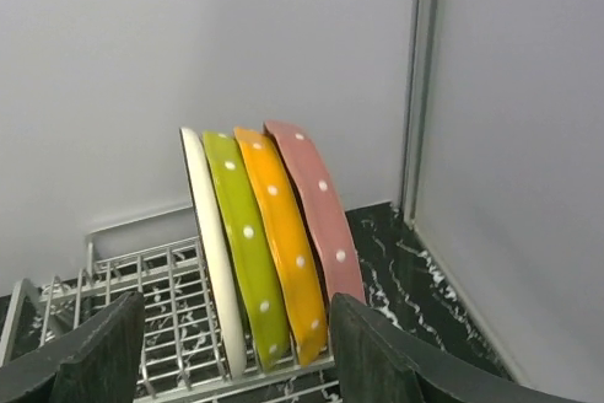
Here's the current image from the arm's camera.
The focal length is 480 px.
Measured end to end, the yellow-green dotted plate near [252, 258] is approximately 16.4 cm.
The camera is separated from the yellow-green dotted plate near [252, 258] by 30.1 cm.
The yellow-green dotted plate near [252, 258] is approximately 2.4 cm in width.
